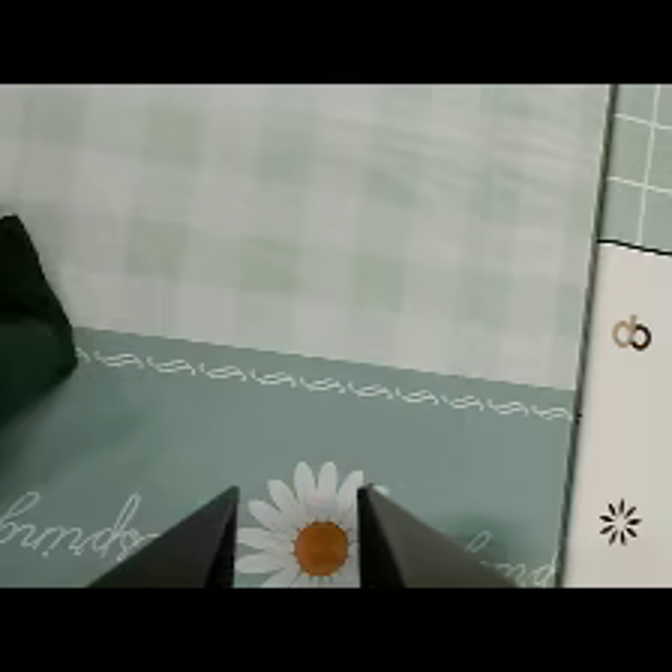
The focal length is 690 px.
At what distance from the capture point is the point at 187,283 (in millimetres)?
480

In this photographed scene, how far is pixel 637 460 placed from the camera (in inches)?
20.61

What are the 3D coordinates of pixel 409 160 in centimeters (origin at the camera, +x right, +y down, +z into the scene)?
(8.8, -15.9, 51.2)

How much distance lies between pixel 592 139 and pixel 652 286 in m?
0.123

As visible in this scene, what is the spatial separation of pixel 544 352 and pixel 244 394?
0.227 m

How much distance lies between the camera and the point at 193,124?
0.489m

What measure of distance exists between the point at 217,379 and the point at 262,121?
190 millimetres

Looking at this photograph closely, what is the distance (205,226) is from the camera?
485mm

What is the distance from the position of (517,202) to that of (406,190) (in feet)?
0.287

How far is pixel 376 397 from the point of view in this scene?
49.3 cm

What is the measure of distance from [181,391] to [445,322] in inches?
7.78

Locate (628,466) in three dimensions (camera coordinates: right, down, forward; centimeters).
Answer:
(25.5, 7.0, 52.2)

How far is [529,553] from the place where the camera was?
50.3 cm

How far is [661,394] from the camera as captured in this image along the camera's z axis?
531 millimetres

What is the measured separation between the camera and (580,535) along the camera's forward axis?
0.511 metres

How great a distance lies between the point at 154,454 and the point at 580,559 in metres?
0.321

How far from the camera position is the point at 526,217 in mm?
523

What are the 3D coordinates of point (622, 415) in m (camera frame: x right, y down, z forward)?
(0.252, 0.031, 0.525)
